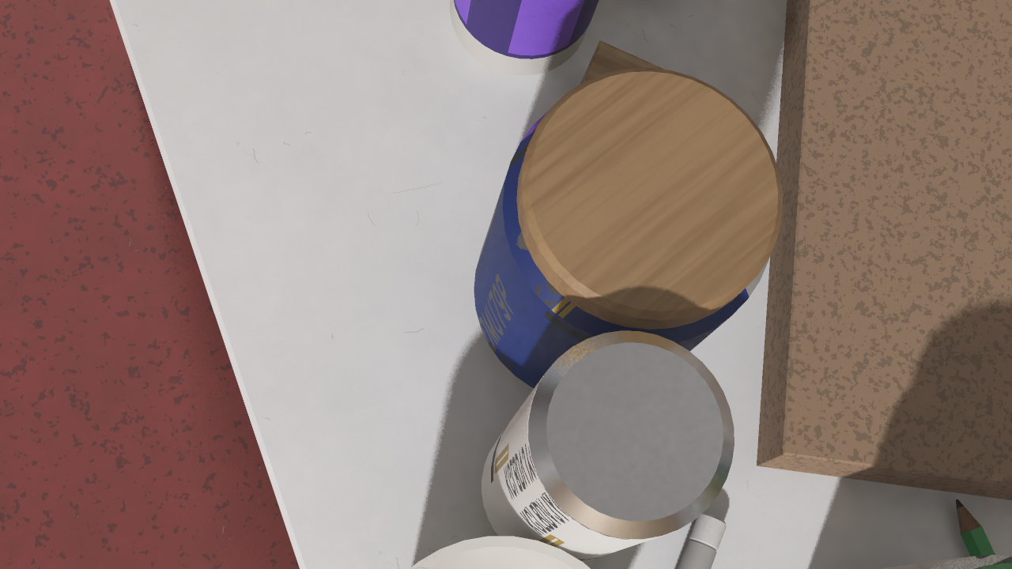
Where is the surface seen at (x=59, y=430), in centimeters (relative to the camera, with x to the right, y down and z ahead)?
(-35.1, 11.5, 104.3)

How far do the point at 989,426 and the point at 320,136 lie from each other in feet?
0.84

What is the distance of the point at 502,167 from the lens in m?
0.49

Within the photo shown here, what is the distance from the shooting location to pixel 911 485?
1.545 feet

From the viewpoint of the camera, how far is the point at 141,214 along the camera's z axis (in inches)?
43.10

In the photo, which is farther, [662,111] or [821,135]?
[821,135]

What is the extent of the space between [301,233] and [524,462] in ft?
0.54

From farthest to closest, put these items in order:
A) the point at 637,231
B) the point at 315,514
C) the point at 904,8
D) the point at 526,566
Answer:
the point at 904,8, the point at 315,514, the point at 526,566, the point at 637,231

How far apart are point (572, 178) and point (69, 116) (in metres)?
0.85

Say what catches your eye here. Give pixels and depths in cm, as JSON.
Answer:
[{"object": "jar", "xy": [627, 220], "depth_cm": 36.1}]

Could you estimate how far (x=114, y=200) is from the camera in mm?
1095

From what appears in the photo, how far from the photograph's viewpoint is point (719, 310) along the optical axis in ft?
1.23

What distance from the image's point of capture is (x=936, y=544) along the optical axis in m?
0.47

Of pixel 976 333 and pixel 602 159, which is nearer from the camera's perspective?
pixel 602 159

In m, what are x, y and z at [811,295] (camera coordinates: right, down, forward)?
(0.105, 0.004, 0.456)

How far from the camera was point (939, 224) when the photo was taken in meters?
0.47

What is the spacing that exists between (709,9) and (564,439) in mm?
245

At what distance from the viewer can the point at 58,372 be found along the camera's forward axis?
105.4cm
